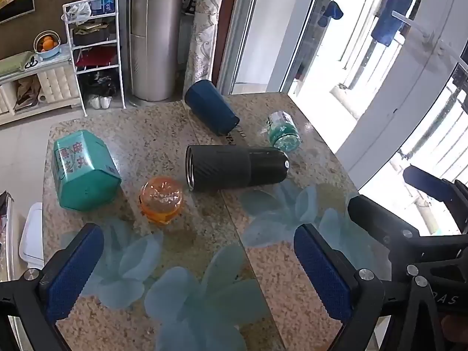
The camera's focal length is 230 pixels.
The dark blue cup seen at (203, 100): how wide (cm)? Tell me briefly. Something like 6.8 cm.
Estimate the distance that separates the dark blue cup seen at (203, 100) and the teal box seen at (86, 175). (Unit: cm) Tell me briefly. Close to 28.6 cm.
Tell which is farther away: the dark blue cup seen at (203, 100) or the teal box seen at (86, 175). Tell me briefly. Farther: the dark blue cup
